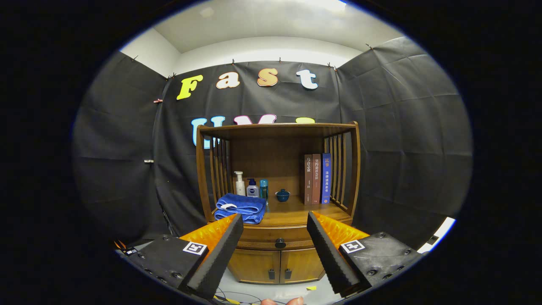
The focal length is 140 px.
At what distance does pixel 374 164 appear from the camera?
83.7 centimetres

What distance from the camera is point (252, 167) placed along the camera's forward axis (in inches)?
30.11

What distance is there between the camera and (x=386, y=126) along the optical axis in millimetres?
720

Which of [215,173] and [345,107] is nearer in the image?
[215,173]

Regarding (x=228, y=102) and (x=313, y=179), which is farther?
(x=228, y=102)

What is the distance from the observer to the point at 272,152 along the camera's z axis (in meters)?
0.764

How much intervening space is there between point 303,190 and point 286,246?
1.053ft

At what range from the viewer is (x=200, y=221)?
1.061 metres

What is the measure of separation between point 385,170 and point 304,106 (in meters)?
0.888

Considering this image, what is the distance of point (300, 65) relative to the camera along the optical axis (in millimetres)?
1159

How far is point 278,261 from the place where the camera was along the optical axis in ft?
1.309

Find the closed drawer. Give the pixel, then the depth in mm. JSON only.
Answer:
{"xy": [277, 238], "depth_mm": 411}

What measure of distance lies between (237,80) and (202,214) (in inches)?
58.84

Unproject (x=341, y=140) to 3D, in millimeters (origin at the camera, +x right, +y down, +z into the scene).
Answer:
(285, -88, 535)

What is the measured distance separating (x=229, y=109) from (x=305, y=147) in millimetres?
778

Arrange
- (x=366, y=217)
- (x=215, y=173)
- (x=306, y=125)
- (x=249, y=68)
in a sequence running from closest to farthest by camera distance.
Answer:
(x=306, y=125) → (x=215, y=173) → (x=366, y=217) → (x=249, y=68)

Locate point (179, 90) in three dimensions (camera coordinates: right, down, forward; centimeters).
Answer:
(-100.5, -82.6, 104.7)

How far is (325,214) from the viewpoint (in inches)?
18.94
